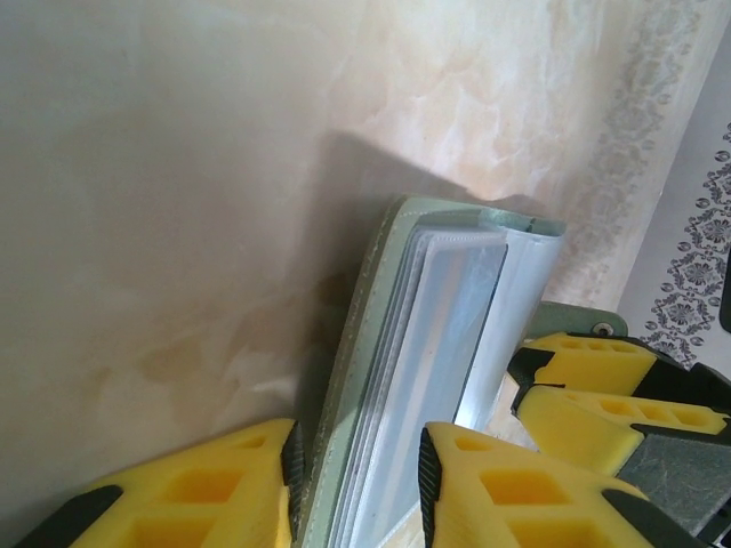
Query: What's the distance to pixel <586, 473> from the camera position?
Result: 6.8 centimeters
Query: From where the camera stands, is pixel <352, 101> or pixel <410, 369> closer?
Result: pixel <352, 101>
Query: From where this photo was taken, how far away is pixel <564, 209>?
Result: 21.8 centimeters
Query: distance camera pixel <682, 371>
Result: 19.9 centimeters
